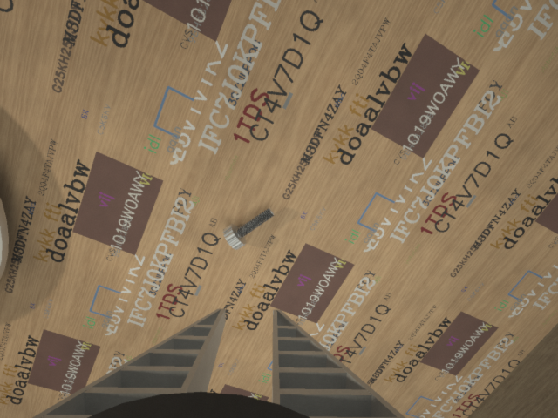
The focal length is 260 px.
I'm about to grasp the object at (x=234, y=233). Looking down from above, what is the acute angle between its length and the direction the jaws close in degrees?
36 deg.
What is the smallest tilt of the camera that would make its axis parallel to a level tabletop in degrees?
72 deg.
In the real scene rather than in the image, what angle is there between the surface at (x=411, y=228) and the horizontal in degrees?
0 deg.
